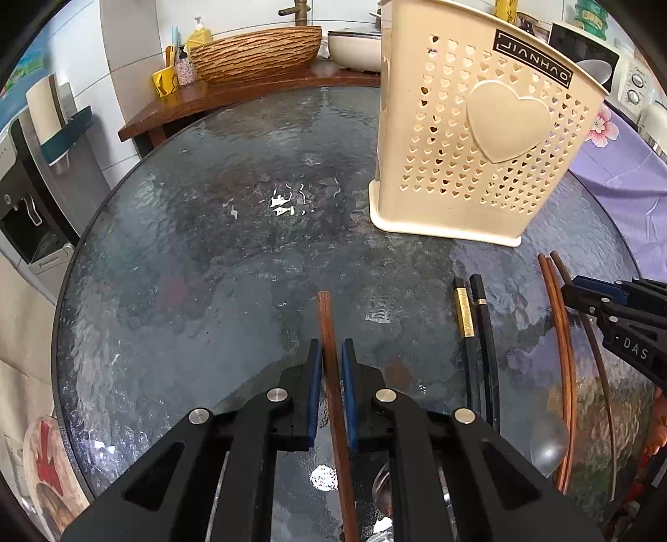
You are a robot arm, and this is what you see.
Checking the cream plastic utensil holder at 479,138 against the spot at 347,172, the farther from the camera turns out to be the spot at 347,172.
The range from the camera to the spot at 354,338 is 137 millimeters.
Between the spot at 235,356 and the spot at 307,124, the one that lies farther from the camera is the spot at 307,124.
Straight-line distance, the spot at 235,356 to the cream plastic utensil holder at 479,138: 181 millimeters.
A string stretched from the spot at 515,201 to the spot at 354,338 would measure 146 millimeters.
Comparing the spot at 448,144 with the spot at 515,201, the nearer to the camera is the spot at 448,144.
